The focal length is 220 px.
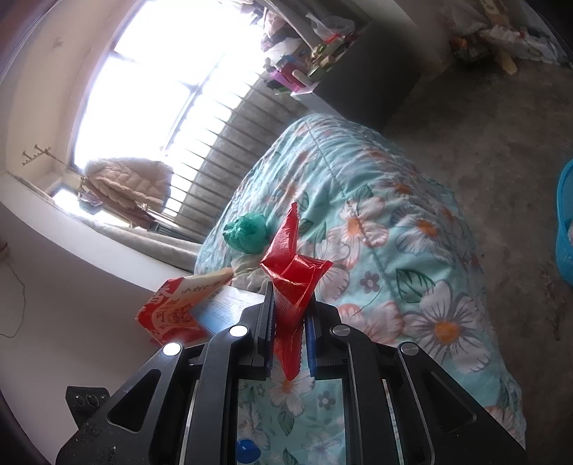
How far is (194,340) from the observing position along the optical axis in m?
0.294

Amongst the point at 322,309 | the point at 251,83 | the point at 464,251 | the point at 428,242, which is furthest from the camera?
the point at 251,83

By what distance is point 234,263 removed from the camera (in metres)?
0.323

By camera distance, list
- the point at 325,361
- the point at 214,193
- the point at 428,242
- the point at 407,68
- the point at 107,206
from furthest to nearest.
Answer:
the point at 214,193 → the point at 107,206 → the point at 407,68 → the point at 428,242 → the point at 325,361

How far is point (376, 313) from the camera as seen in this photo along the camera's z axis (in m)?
0.139

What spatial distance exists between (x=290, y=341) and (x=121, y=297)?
1.517 metres

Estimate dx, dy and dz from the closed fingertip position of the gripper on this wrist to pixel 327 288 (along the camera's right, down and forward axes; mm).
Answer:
(29, 9, 56)

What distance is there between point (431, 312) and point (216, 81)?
2.322m

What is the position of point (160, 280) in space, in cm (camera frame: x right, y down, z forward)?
(-87.6, 29.5, 125.8)

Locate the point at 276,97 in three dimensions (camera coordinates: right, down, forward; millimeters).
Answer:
(-165, -1372, 1876)

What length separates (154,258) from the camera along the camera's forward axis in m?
1.350

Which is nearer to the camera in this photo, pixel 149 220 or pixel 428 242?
pixel 428 242

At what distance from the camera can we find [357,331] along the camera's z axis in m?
0.075

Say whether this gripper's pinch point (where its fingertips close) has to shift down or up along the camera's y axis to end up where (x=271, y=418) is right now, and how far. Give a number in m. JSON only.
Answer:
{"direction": "down", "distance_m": 0.160}

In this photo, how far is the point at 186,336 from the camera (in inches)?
11.45

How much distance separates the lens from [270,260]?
124mm

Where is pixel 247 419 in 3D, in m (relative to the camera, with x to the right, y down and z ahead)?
(-0.058, 0.234, 0.204)

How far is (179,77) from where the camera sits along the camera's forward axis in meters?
1.581

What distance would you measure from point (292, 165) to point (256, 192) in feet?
0.374

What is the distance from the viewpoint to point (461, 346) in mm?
92

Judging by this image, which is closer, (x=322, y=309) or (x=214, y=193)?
(x=322, y=309)

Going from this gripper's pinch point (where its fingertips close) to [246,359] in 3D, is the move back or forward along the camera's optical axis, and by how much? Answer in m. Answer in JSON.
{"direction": "back", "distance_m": 0.063}

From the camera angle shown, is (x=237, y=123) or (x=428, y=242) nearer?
(x=428, y=242)

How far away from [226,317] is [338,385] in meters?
0.138

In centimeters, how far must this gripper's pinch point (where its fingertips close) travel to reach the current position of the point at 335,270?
6.7

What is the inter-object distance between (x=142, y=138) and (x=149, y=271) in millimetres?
1545

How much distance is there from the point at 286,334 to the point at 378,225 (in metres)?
0.120
